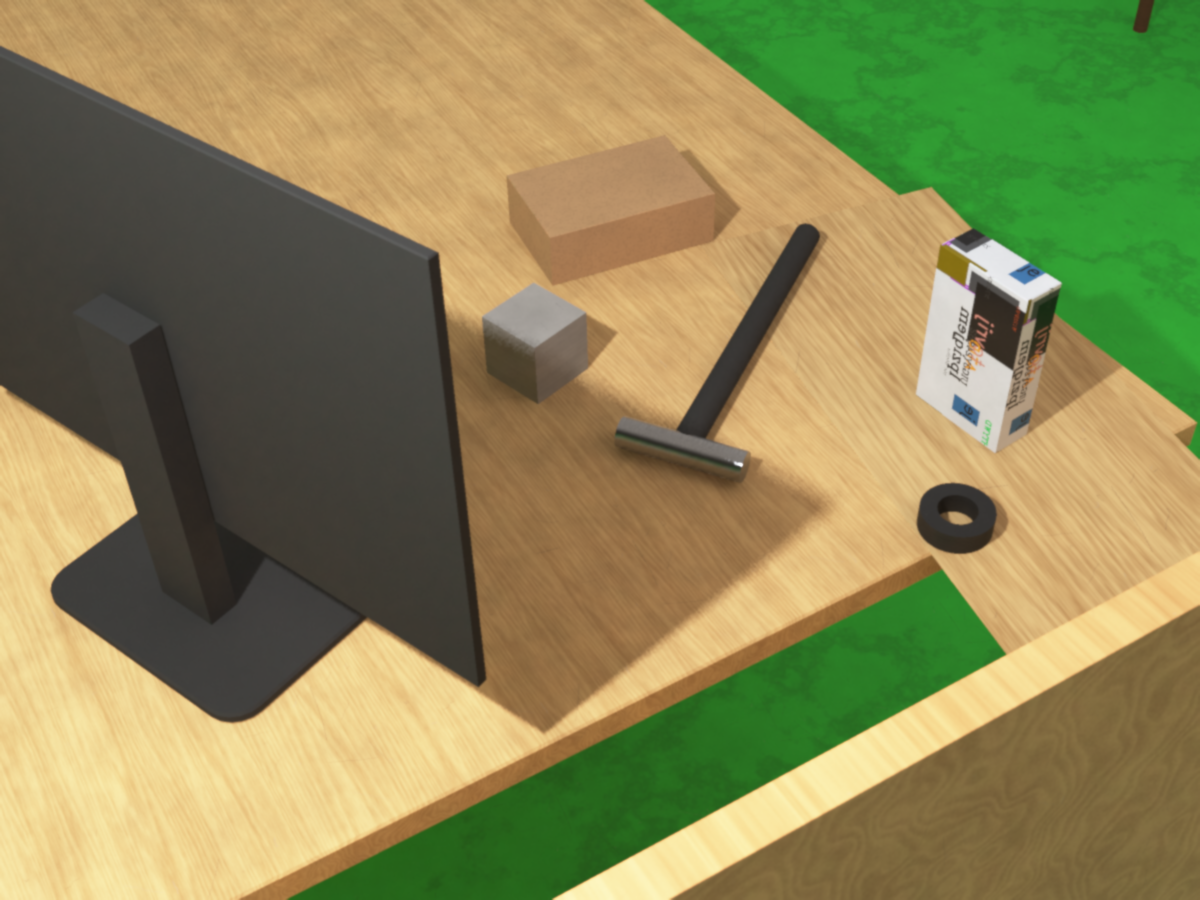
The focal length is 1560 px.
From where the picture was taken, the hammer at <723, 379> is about 4.3 ft away.
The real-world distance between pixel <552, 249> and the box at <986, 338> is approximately 1.4 ft.
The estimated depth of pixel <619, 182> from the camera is 4.9 ft.
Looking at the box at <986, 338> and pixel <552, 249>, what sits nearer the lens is the box at <986, 338>.
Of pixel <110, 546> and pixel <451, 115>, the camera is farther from pixel <451, 115>.
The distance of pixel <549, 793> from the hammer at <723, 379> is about 2.2 ft.
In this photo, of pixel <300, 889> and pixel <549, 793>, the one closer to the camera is pixel <300, 889>.
